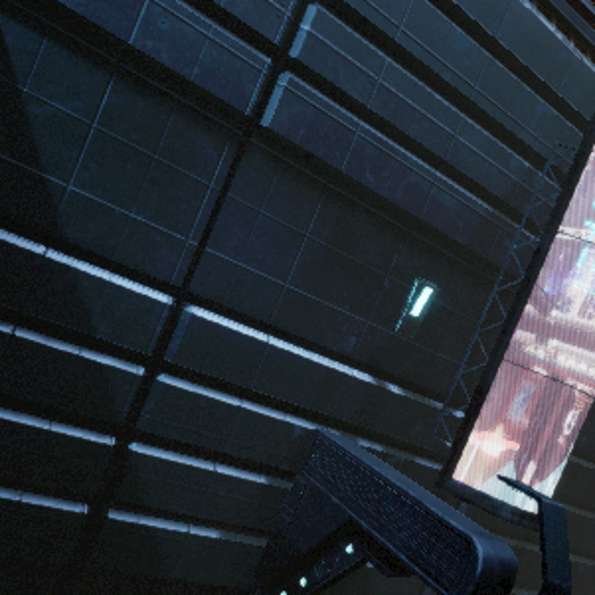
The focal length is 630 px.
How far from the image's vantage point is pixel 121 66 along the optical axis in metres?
7.51

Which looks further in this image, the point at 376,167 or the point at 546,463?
the point at 546,463

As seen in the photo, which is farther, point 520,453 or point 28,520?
point 520,453

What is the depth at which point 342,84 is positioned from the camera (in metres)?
8.52

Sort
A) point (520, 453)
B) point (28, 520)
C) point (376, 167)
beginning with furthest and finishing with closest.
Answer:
point (520, 453) > point (376, 167) > point (28, 520)

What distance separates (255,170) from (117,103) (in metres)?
1.83

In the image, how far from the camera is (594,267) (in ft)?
37.0

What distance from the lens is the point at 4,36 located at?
22.9 feet

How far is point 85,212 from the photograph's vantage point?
7.54 m

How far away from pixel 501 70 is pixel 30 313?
24.2 feet

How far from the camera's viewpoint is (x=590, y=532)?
12.4m

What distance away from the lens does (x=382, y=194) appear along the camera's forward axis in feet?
29.6

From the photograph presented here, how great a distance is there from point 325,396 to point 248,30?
4.86 m

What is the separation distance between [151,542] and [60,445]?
6.10 feet

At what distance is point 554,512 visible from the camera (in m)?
5.31

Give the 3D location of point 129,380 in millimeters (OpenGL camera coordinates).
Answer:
(-2061, -1056, -7807)

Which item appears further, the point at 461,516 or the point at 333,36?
the point at 333,36

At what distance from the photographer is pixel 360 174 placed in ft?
29.0

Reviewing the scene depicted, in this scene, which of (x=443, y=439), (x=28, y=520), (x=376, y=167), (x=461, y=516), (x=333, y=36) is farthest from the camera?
(x=443, y=439)

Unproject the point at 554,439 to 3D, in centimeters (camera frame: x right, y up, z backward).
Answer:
(495, -277, -1180)

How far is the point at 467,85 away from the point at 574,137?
238 centimetres

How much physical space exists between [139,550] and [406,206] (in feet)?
19.7

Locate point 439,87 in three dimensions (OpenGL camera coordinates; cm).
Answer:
(206, 296, -932)
